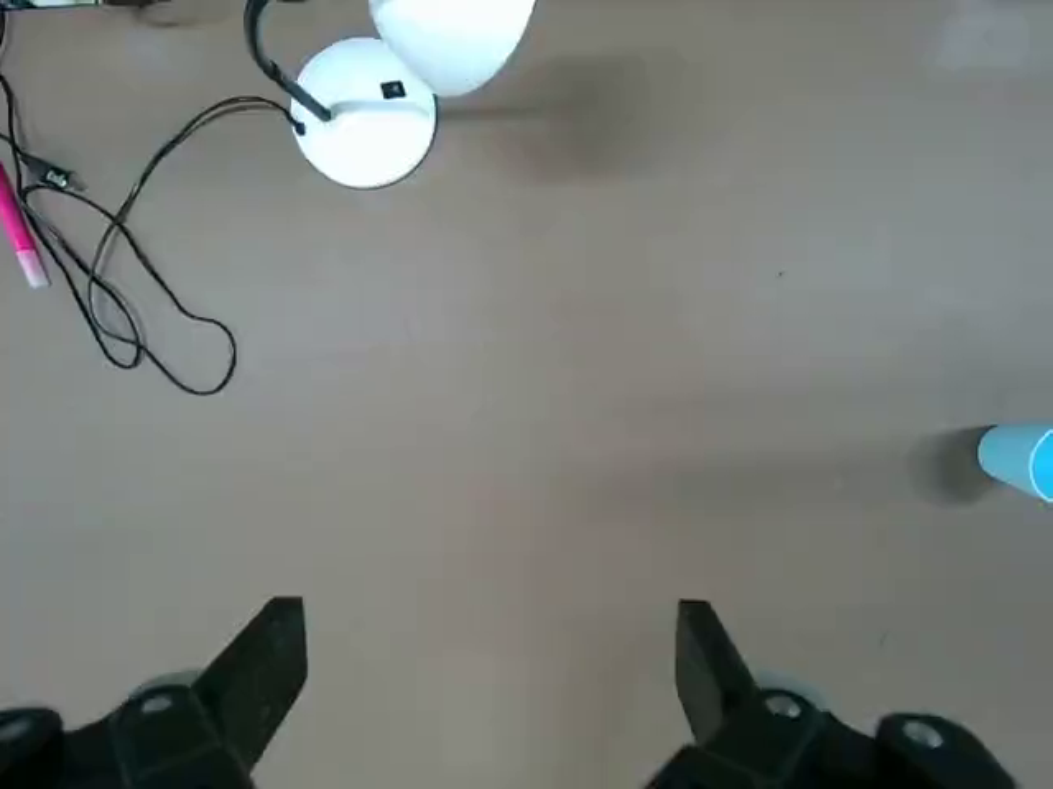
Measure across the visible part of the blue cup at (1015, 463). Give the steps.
Physical span ≈ 6.2 cm
Endpoints: (1015, 424), (1015, 487)
Span in the image = 487 - 424 = 63 px
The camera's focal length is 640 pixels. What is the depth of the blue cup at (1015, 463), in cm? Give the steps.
Depth = focal length * physical span / span in the image = 640 * 6.2 / 63 = 63.0 cm
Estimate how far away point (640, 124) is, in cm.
61.9
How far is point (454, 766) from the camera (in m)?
0.680
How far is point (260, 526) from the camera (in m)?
0.656
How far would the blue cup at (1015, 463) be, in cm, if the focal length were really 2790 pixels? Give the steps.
Depth = focal length * physical span / span in the image = 2790 * 6.2 / 63 = 274.6 cm
